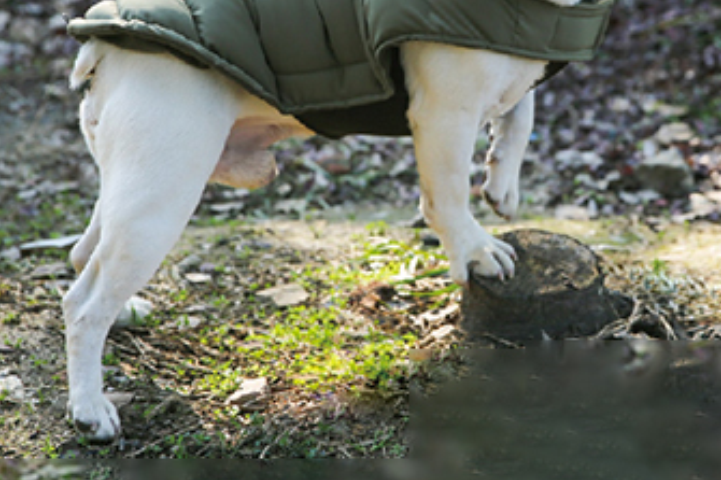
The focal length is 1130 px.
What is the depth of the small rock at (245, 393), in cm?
350.8
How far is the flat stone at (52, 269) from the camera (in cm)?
433.2
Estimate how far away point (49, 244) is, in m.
4.539
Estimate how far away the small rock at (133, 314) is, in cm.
390.2
